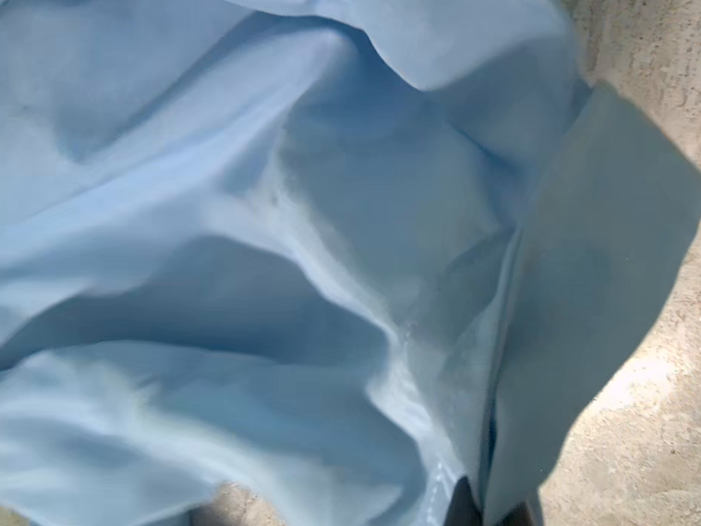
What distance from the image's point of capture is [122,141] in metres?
0.219

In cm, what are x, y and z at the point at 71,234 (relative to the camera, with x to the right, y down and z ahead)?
(-11.4, -1.3, 25.6)

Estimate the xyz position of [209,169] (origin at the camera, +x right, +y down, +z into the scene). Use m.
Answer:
(-0.052, -0.035, 0.217)

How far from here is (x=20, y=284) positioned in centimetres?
27.9

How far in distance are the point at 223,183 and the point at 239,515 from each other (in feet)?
0.884

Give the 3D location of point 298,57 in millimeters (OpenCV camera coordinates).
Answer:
(-17, -68, 184)

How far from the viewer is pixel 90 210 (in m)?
0.246

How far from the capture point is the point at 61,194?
23.9 cm

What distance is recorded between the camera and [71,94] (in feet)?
0.730

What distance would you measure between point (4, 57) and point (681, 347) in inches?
12.19

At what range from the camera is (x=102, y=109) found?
0.220m

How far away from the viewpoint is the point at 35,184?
23.9 centimetres

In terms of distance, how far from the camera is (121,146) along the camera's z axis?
0.220 meters

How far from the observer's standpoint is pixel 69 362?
0.282 metres
